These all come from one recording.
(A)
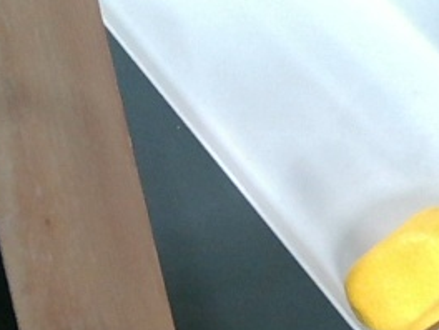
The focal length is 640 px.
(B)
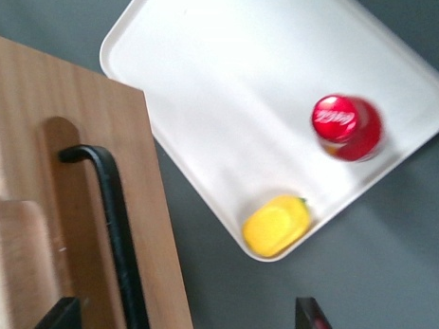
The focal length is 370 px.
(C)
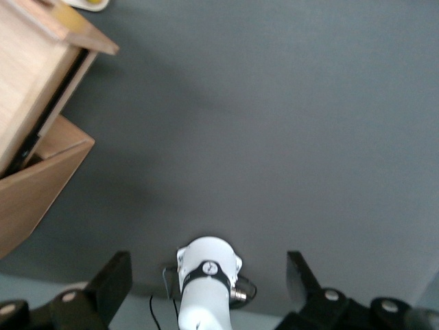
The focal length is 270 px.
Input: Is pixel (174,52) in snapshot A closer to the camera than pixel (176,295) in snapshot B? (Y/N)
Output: N
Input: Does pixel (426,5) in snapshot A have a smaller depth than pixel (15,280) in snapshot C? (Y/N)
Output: Y
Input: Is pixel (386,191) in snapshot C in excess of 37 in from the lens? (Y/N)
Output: N
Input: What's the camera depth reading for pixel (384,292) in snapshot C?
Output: 31.5 in
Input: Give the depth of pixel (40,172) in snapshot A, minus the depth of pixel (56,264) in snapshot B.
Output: 1.1 in
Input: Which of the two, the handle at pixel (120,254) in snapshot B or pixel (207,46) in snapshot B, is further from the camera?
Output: Pixel (207,46) in snapshot B
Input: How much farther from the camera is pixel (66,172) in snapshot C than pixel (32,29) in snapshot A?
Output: 14.8 in
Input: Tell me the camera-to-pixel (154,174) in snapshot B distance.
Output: 10.1 in
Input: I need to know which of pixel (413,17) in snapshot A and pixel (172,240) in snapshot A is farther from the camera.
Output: Pixel (172,240) in snapshot A
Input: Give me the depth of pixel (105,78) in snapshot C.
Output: 23.6 in
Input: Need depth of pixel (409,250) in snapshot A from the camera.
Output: 12.0 in
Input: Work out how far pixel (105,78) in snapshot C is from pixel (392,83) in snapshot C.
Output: 25.9 in
